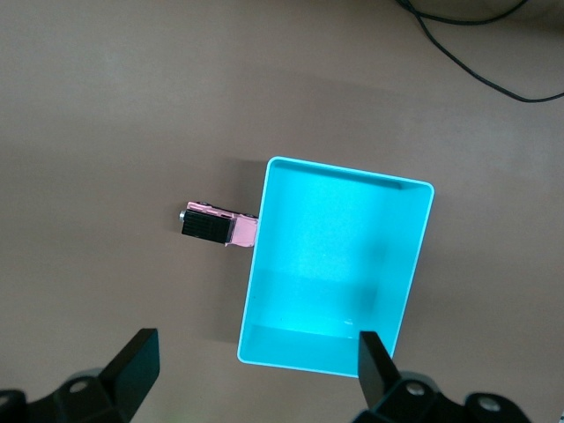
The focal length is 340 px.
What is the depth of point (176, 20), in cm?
52.5
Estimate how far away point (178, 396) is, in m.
0.647
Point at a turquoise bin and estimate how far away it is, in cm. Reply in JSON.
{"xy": [339, 235], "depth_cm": 59.8}
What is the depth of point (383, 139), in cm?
57.1
